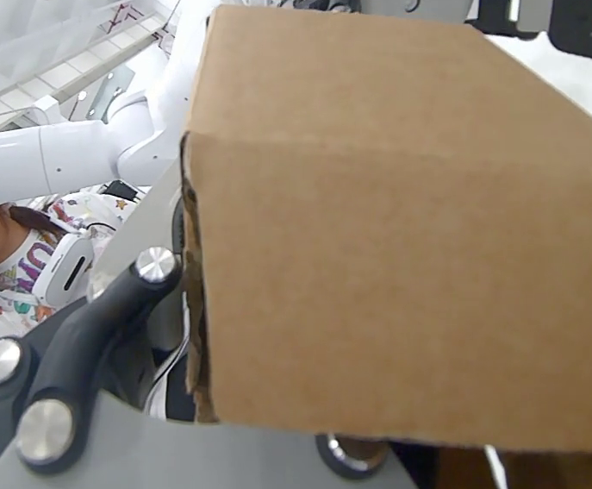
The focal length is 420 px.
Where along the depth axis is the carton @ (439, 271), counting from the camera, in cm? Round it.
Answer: 7
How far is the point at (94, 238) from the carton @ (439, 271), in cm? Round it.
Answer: 91
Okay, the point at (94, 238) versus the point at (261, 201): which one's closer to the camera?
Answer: point at (261, 201)
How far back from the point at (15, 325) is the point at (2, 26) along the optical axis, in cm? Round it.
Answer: 327
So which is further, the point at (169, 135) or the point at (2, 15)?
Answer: point at (2, 15)
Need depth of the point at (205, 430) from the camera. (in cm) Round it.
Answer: 7
